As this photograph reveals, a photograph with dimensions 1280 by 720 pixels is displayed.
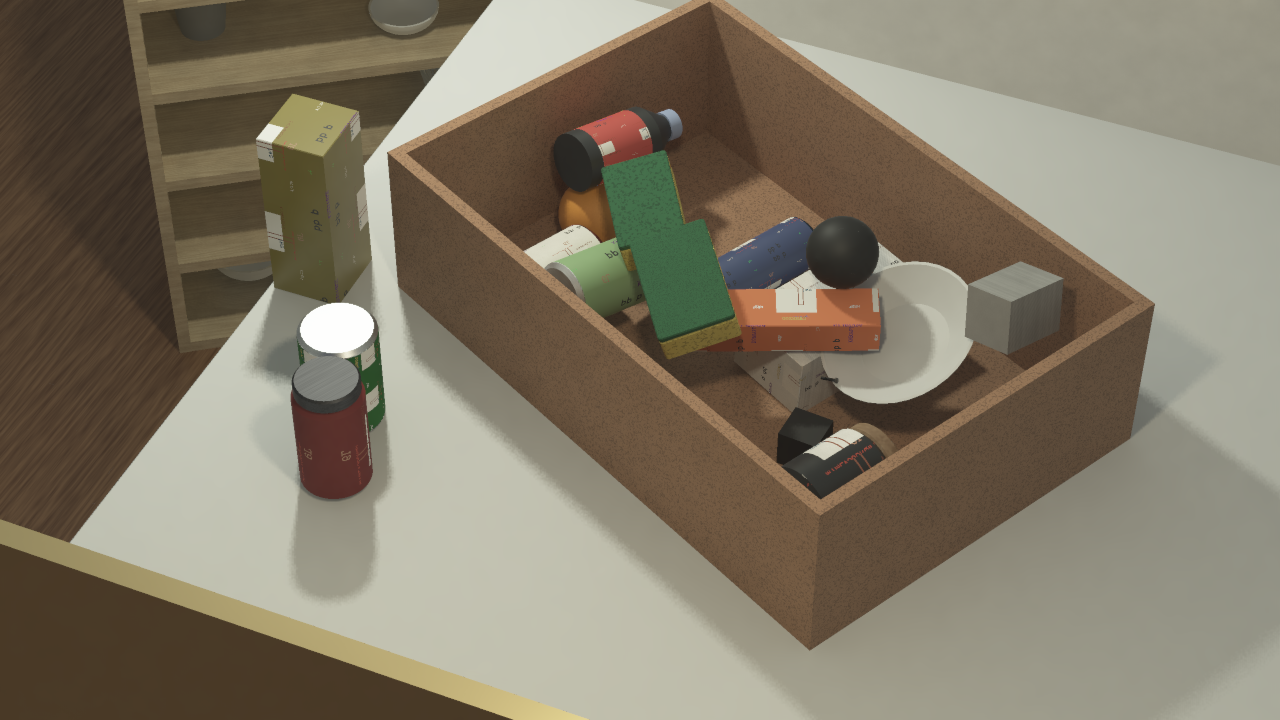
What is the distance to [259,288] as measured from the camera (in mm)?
3960

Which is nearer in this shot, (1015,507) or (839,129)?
(1015,507)

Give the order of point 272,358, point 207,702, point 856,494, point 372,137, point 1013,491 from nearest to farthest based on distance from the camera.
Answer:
point 207,702, point 856,494, point 1013,491, point 272,358, point 372,137

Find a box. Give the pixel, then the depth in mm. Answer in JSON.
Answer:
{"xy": [804, 320], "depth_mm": 2434}

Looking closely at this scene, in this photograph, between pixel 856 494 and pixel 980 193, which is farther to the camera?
pixel 980 193

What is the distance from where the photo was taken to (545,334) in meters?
2.429

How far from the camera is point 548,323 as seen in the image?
2414mm

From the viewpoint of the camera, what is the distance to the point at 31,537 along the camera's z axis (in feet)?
6.278

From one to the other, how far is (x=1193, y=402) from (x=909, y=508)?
15.27 inches

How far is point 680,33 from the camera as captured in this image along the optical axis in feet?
8.815

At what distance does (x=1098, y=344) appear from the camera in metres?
2.342

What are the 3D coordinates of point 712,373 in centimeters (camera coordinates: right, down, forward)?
(6.9, 1.3, 254.4)

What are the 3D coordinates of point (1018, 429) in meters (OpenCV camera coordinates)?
(0.328, 0.060, 2.331)

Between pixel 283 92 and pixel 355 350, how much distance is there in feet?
4.812

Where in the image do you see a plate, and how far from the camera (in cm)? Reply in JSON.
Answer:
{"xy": [907, 335], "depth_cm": 246.1}

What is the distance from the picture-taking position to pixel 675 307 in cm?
239.9

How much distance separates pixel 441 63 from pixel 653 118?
1.062 metres

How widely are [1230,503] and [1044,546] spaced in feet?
0.596

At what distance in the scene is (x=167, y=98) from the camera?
357.2cm
